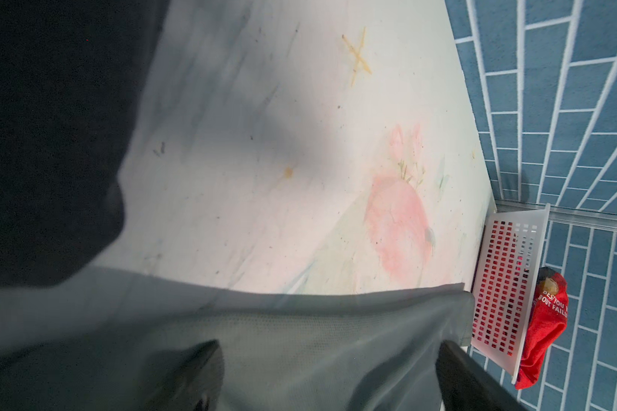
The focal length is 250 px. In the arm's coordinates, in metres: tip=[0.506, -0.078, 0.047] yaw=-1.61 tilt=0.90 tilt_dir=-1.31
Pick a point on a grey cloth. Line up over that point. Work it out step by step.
Grey cloth: at (293, 340)
Where the gripper would land: (262, 310)
Gap right in the image ~ 0.018 m
Gap up in the image ~ -0.026 m
Image right, in the arm's axes = (cos(yaw), sin(yaw)) = (cos(-1.61), sin(-1.61)) = (-0.039, -0.999)
Image up, in the arm's axes = (-sin(yaw), cos(yaw)) = (0.999, -0.039)
Move = gap right * image right + gap up * image up = 0.018 * (-0.039, -0.999) + (-0.026) * (0.999, -0.039) = (-0.027, -0.017) m
Goal = tip + move = (0.506, -0.078) + (-0.027, -0.017) = (0.479, -0.095) m
Length of the move = sqrt((-0.027)**2 + (-0.017)**2) = 0.032 m
Already lined up (within 0.02 m)? 0.032 >= 0.02, so no
